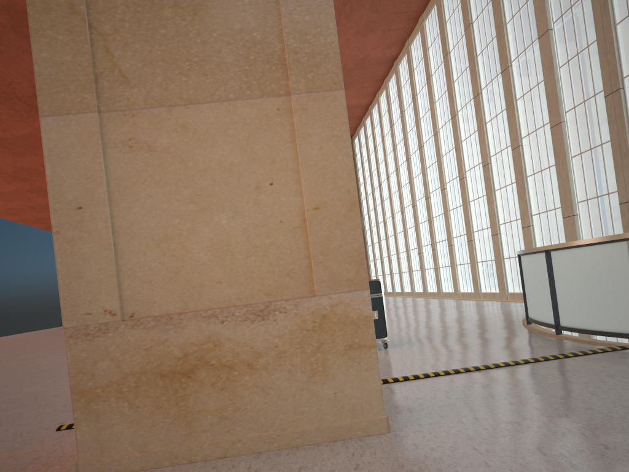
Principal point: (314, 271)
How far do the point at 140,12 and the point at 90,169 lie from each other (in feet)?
5.46

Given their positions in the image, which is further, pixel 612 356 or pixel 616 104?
pixel 616 104

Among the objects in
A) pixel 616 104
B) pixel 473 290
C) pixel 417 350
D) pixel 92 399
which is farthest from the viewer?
pixel 473 290

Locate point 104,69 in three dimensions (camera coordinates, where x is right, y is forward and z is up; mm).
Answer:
(-2083, 5398, 2010)

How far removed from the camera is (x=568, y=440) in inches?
181

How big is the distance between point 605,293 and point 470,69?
21.6 metres

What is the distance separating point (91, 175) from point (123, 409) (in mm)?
2296

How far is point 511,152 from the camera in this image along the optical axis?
79.6 ft

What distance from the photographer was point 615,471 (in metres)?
3.84

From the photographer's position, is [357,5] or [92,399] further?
[357,5]

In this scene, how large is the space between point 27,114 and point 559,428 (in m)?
46.3

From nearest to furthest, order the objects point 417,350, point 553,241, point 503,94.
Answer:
point 417,350
point 553,241
point 503,94

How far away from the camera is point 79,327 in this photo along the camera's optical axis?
526 centimetres

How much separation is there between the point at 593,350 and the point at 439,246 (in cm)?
2805

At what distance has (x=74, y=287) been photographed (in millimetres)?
5268

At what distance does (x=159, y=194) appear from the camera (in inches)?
213

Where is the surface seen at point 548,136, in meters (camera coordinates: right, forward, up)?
(9.22, 21.45, 5.35)

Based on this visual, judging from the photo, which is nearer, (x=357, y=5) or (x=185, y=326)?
(x=185, y=326)

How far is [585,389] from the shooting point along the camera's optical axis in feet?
20.3

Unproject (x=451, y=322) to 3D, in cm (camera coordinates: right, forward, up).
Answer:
(394, 1566, -148)

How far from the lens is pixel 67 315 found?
207 inches

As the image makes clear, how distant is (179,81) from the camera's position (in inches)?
215

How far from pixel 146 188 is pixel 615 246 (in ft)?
23.5
